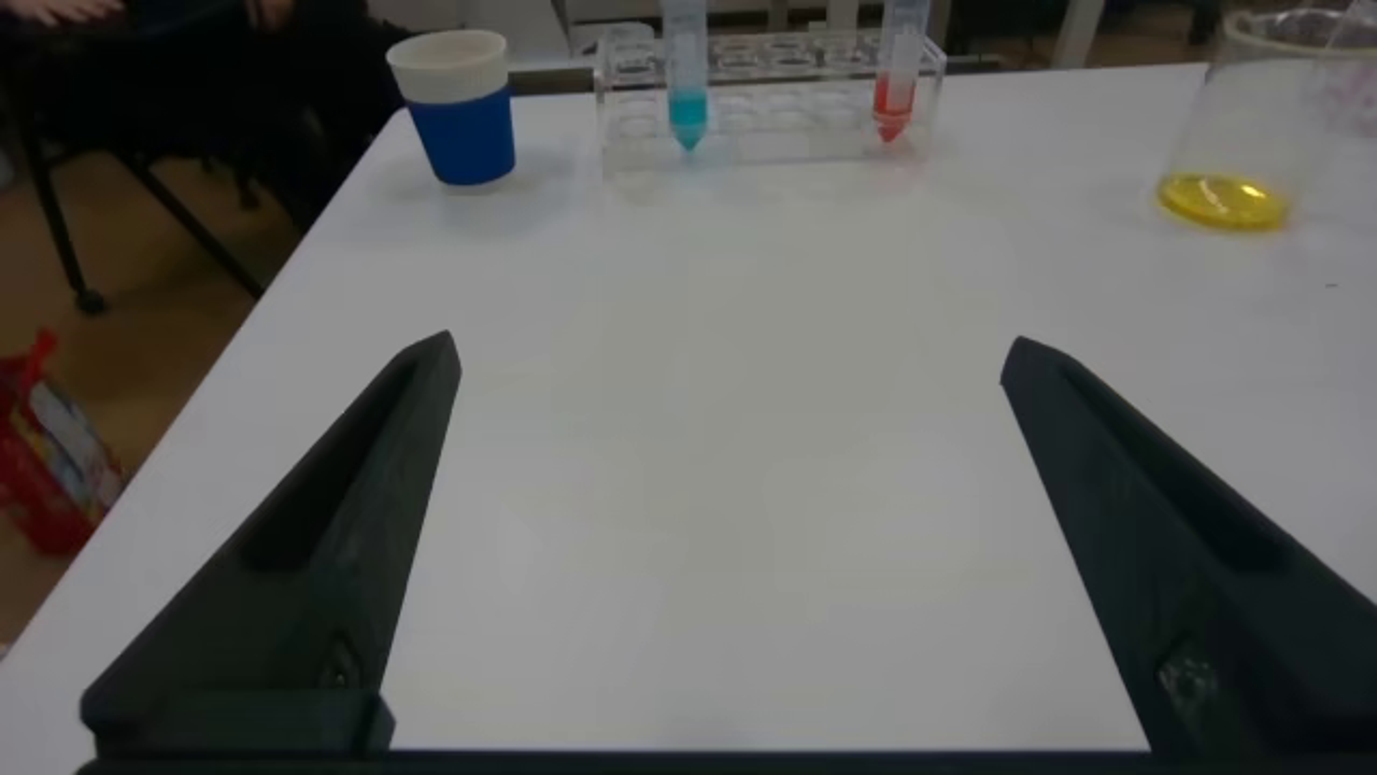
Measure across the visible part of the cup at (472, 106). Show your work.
True size ≈ 6.2 cm
Opposite edges: (411, 111), (507, 104)
Size in the image = √((507 − 411)² + (111 − 104)²) = 96 px
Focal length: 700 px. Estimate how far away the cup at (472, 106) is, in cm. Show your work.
Distance from the camera = focal length × true size ÷ size in the image = 700 × 6.2 ÷ 96 = 45.2 cm
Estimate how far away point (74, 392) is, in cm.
146.2
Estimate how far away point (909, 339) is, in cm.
35.9
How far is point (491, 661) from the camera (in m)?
0.241
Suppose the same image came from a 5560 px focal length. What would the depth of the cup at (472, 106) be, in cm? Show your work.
Distance from the camera = focal length × true size ÷ size in the image = 5560 × 6.2 ÷ 96 = 359.1 cm
